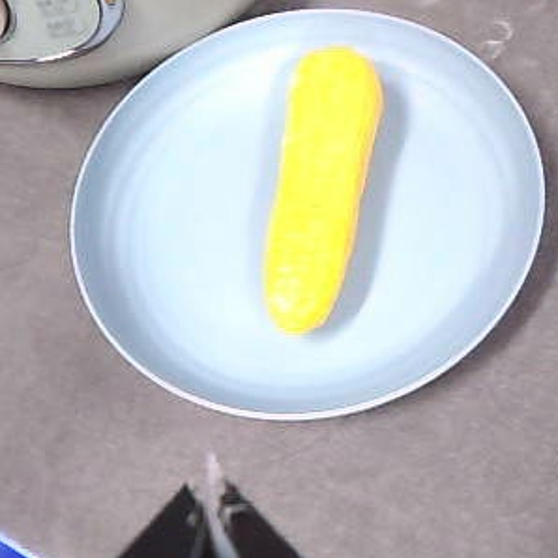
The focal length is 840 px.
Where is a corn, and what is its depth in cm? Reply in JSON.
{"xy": [334, 107], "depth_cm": 35.3}
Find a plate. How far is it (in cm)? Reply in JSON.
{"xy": [180, 169], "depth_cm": 40.1}
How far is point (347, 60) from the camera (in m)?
0.361
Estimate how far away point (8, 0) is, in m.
0.358
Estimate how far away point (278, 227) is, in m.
0.340
